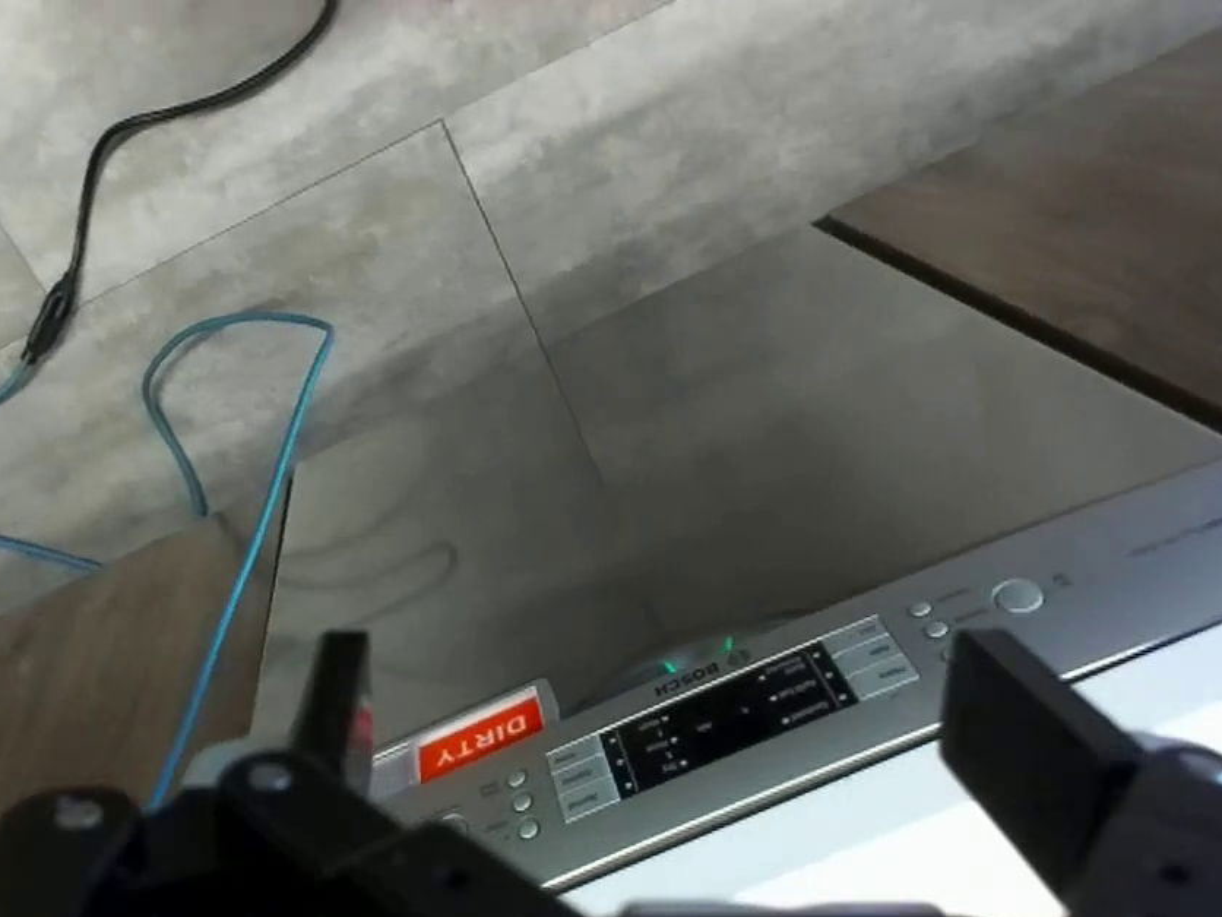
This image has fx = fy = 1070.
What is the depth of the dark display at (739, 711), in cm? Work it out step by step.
Real span ≈ 11.8 cm
Endpoints: (609, 765), (838, 671)
Span in pixels = √((838 − 609)² + (765 − 671)²) = 248 px
Depth = focal length × real span / span in pixels = 1070 × 11.8 / 248 = 50.9 cm
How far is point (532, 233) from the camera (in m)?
1.120
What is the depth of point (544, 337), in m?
1.170
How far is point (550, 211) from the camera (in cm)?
111.0
